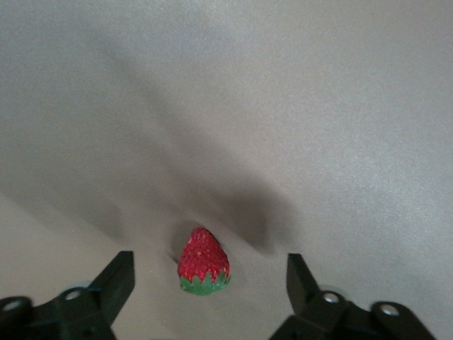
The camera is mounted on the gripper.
lateral and vertical fingertip move to the strawberry: 0.1 inches left, 0.5 inches up
